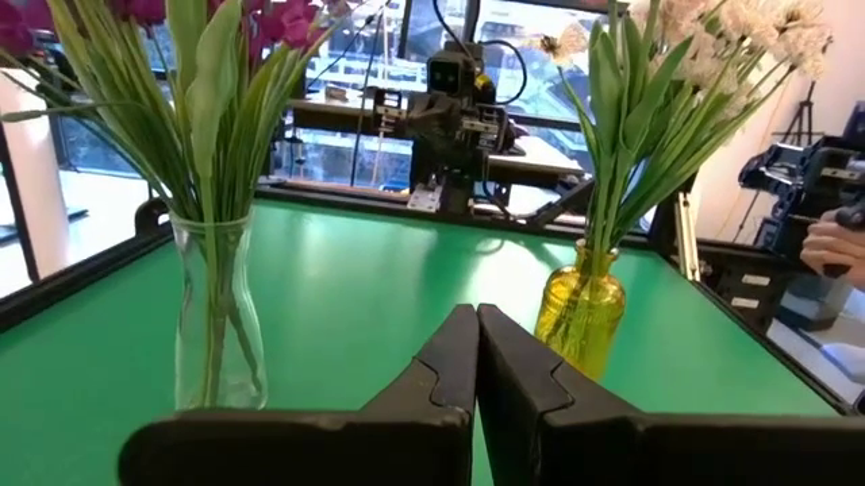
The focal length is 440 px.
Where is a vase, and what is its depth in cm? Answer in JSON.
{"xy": [581, 315], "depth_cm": 33.3}
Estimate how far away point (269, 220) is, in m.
0.691
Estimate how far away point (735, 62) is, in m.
0.257
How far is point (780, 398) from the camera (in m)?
0.421
